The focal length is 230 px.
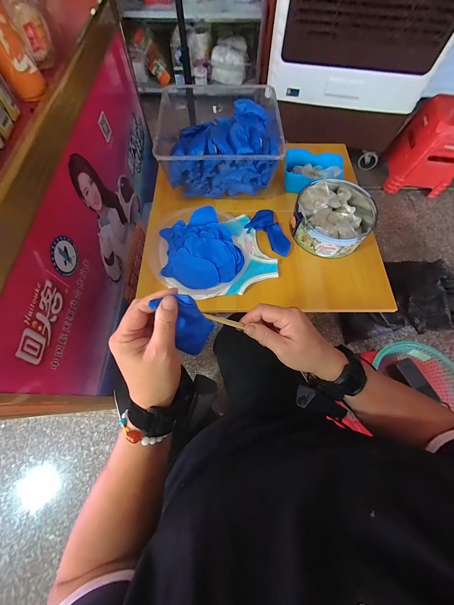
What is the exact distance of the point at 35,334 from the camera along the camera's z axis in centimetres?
45.3

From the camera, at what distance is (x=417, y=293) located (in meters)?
0.811

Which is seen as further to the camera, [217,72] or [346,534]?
[217,72]

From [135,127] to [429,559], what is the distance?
120.7 cm

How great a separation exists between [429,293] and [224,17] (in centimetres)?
172.7

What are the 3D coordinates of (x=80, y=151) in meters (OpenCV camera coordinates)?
(-0.357, -0.368, 0.564)

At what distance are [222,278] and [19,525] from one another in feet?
3.272

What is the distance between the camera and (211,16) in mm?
1243

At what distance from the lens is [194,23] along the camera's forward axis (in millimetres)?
1278

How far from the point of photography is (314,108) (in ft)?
3.523

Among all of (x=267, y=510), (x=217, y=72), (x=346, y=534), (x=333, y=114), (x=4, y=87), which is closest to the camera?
(x=346, y=534)

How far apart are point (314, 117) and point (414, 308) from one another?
97.4 centimetres

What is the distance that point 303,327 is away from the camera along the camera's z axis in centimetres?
29.2

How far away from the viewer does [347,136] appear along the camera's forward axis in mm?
1155

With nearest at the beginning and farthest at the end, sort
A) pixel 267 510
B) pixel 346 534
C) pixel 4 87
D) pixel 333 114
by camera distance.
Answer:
pixel 346 534
pixel 267 510
pixel 4 87
pixel 333 114

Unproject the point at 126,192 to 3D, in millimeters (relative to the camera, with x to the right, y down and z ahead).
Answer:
(-356, -391, 825)

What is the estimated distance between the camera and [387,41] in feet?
2.810

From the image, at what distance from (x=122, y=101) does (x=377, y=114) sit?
1103mm

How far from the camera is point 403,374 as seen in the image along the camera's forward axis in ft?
2.088

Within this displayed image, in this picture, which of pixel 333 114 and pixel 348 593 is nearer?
pixel 348 593

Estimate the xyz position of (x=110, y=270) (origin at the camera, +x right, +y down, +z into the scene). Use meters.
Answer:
(-0.363, -0.100, 0.723)

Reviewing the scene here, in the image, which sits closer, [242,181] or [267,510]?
[267,510]

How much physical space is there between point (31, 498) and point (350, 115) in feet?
6.403
